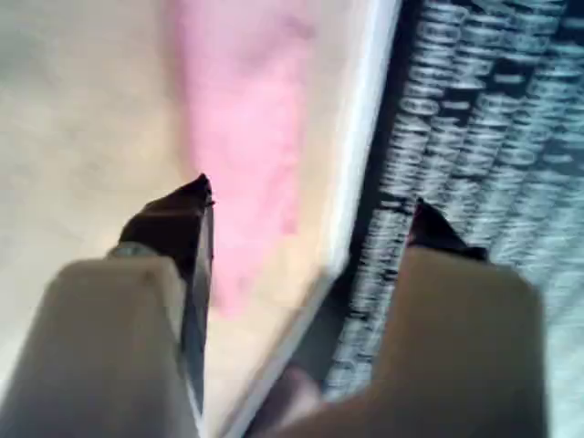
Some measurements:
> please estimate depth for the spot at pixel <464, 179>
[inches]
25.6 inches
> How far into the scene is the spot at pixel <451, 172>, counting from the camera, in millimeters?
653 millimeters
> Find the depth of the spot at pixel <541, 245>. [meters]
0.665 meters
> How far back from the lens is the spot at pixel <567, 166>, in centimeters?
57.4 centimeters
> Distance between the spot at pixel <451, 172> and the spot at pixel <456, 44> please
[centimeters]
18.1 centimeters
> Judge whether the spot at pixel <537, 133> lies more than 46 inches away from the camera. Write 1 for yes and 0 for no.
0
